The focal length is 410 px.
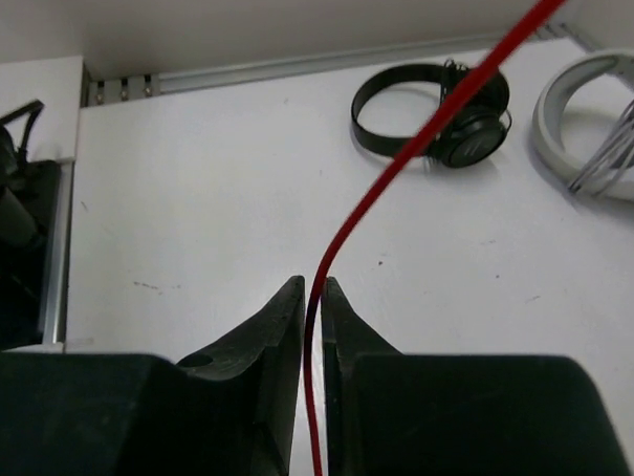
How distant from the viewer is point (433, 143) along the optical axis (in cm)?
40.8

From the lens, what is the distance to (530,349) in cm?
32.6

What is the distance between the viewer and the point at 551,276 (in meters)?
0.366

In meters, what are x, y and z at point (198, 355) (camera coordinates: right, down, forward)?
(-0.022, 0.022, 0.079)

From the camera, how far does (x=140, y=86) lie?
0.543 metres

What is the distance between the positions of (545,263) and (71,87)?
1.844 feet

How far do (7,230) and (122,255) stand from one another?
86mm

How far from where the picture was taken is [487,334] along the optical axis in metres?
0.333

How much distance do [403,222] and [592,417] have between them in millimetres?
375

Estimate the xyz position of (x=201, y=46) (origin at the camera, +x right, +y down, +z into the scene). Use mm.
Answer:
(-158, -262, 561)

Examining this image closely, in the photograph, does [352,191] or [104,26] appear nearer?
[352,191]

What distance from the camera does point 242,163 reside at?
0.441 meters

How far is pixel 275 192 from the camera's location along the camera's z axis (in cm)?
41.7

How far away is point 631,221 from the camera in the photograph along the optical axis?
405 millimetres

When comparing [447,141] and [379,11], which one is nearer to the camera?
[447,141]

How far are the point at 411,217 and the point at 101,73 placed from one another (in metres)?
0.458

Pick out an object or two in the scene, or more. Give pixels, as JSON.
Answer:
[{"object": "cable", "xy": [402, 164]}]

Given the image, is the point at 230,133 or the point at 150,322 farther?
the point at 230,133
